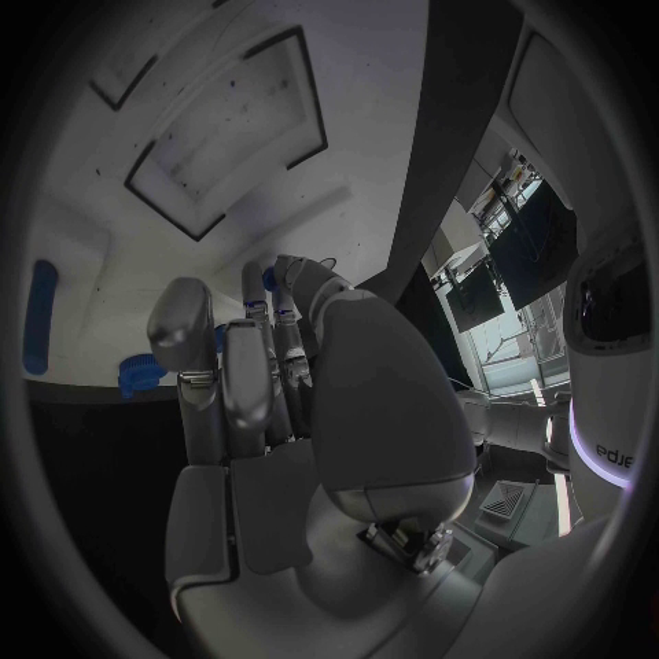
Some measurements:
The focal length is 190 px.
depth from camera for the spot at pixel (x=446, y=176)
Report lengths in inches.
5.1 in.

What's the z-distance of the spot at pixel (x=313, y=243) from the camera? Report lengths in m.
0.134 m.

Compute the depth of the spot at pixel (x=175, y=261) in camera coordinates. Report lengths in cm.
8.5 cm.

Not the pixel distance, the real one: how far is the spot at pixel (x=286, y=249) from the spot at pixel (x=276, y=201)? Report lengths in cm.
3.6 cm.

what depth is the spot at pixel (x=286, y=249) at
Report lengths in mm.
125 mm.

